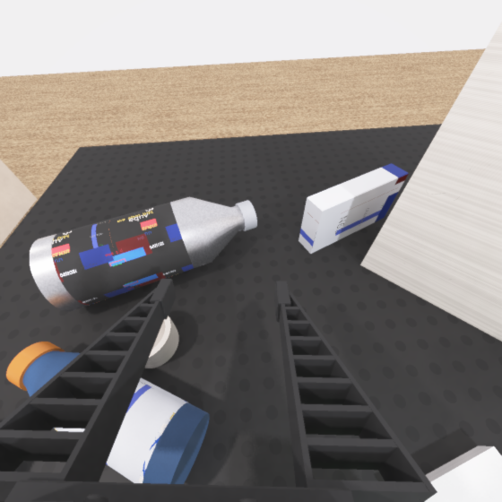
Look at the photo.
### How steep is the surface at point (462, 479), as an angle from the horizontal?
0 deg

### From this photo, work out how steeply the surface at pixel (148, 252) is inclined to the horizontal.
53 deg

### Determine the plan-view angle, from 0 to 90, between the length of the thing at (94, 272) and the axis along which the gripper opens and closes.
24 deg

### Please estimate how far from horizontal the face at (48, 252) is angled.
12 deg

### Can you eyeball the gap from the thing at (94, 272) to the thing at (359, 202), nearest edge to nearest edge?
47 mm

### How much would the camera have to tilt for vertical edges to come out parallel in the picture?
51 deg

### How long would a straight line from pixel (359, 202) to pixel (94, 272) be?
244 mm

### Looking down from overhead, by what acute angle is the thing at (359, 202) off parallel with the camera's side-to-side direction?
29 deg

